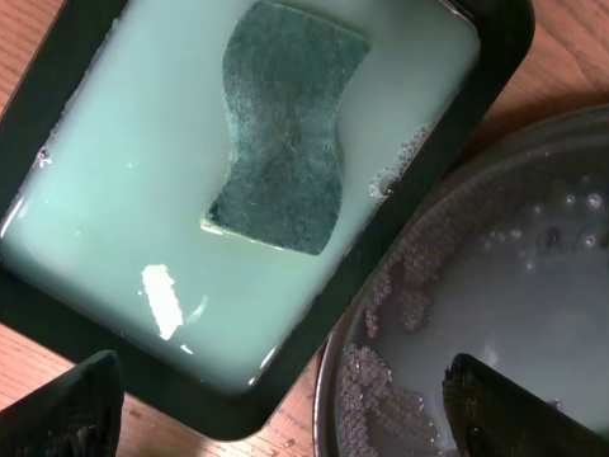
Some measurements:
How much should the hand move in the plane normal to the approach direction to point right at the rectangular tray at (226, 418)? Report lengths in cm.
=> left by 3.4 centimetres; down by 13.4 centimetres
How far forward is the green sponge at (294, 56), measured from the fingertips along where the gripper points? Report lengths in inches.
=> around 5.6 inches
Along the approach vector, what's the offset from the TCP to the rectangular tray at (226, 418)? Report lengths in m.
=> around 0.097 metres
